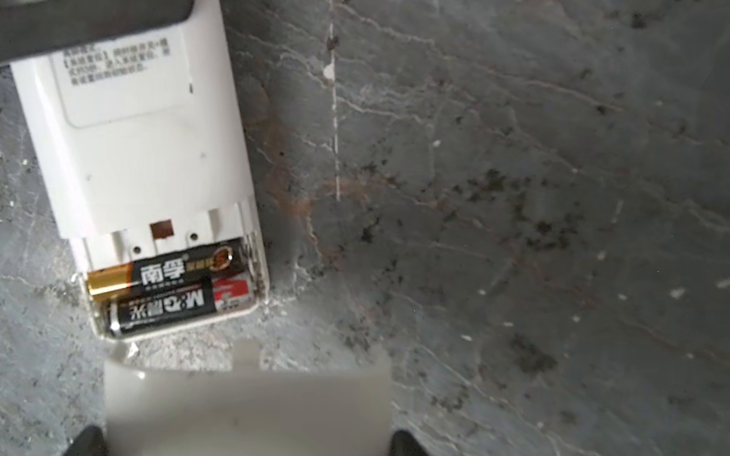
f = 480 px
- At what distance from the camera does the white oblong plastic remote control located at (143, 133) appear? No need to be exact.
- 0.11 meters
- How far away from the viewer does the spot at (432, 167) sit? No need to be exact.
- 0.15 meters
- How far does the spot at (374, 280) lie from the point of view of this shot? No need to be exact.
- 0.15 meters
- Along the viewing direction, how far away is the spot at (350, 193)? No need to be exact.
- 0.15 meters
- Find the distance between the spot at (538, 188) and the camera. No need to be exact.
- 0.15 meters
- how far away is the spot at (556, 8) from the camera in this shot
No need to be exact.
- 0.14 meters
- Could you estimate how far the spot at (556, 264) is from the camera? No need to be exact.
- 0.15 meters
